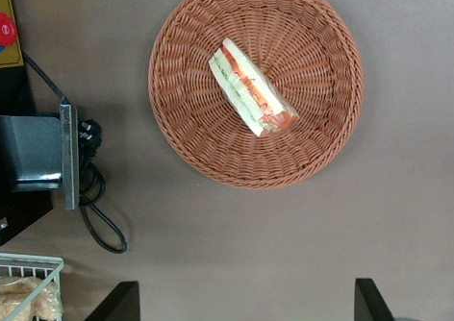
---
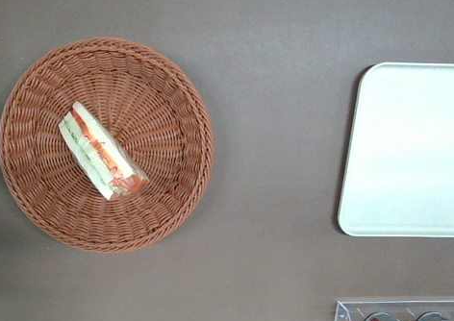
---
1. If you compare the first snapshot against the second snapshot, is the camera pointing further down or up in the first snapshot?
down
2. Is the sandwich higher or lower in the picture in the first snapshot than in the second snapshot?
higher
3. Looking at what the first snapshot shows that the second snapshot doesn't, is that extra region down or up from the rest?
down
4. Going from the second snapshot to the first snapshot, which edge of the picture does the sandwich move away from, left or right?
left
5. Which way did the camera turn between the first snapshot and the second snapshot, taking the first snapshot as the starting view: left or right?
right
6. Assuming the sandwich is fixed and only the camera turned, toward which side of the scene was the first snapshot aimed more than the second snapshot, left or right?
left
